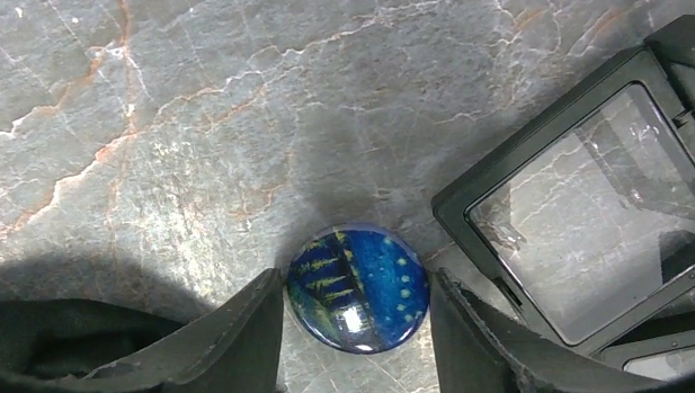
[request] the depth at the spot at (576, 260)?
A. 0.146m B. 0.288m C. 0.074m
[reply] A
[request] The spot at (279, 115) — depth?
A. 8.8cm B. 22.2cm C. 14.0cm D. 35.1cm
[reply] C
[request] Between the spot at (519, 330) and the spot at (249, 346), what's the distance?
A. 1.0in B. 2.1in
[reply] B
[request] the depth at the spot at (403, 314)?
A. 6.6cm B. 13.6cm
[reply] B
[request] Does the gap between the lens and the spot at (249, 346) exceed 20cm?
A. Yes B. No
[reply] B
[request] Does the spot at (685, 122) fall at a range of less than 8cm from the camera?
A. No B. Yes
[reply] A
